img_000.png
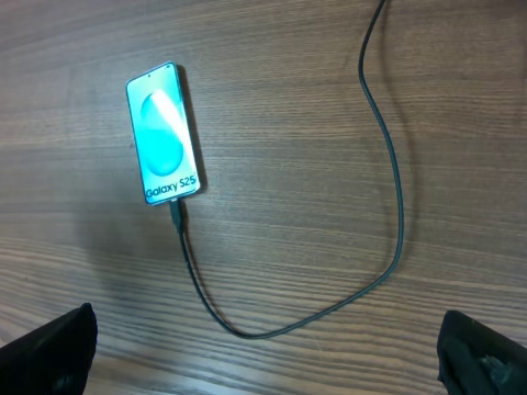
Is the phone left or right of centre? Left
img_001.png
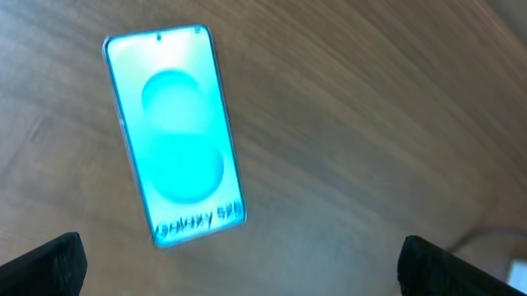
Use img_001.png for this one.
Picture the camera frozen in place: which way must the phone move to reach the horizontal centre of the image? Right
